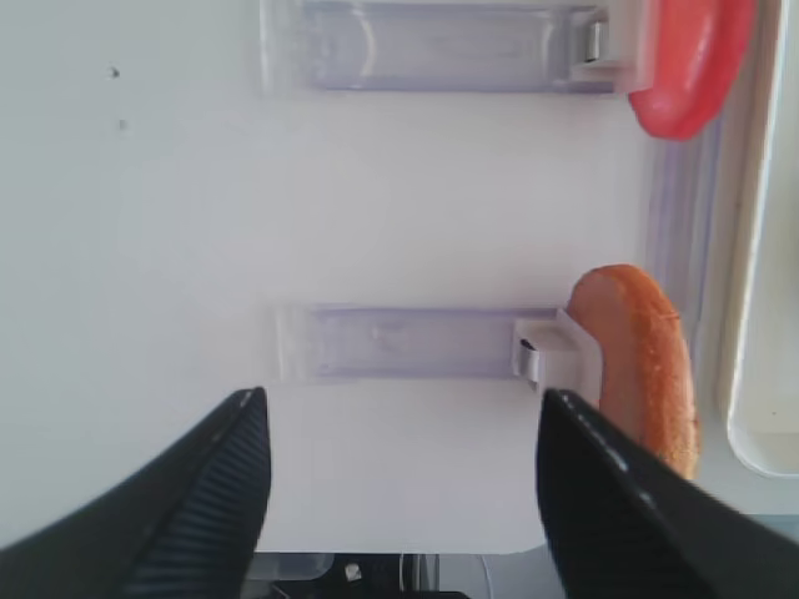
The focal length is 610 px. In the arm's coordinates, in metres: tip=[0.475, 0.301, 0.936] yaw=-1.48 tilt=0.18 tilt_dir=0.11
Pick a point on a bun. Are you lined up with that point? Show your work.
Bun: pixel (617, 302)
Going straight down, the gripper lands at: (400, 267)
Error right in the picture ~ 0.071 m
Error up in the picture ~ 0.002 m
Picture right, in the arm's axes = (cos(yaw), sin(yaw)) = (cos(-1.48), sin(-1.48)) = (0.091, -0.996)
Picture up, in the arm's axes = (-sin(yaw), cos(yaw)) = (0.996, 0.091)
Move = error right * picture right + error up * picture up = 0.071 * (0.091, -0.996) + 0.002 * (0.996, 0.091) = (0.008, -0.071) m
Goal = tip + move = (0.475, 0.301) + (0.008, -0.071) = (0.483, 0.230) m
Distance to move = sqrt(0.008**2 + (-0.071)**2) = 0.071 m
Lined up (within 0.02 m)? 0.071 >= 0.02, so no
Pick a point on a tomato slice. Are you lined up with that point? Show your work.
Tomato slice: pixel (705, 34)
Going straight down, the gripper lands at: (400, 267)
Error right in the picture ~ 0.098 m
Error up in the picture ~ 0.088 m
Picture right, in the arm's axes = (cos(yaw), sin(yaw)) = (cos(-1.48), sin(-1.48)) = (0.091, -0.996)
Picture up, in the arm's axes = (-sin(yaw), cos(yaw)) = (0.996, 0.091)
Move = error right * picture right + error up * picture up = 0.098 * (0.091, -0.996) + 0.088 * (0.996, 0.091) = (0.097, -0.090) m
Goal = tip + move = (0.475, 0.301) + (0.097, -0.090) = (0.572, 0.211) m
Distance to move = sqrt(0.097**2 + (-0.090)**2) = 0.132 m
Lined up (within 0.02 m)? 0.132 >= 0.02, so no
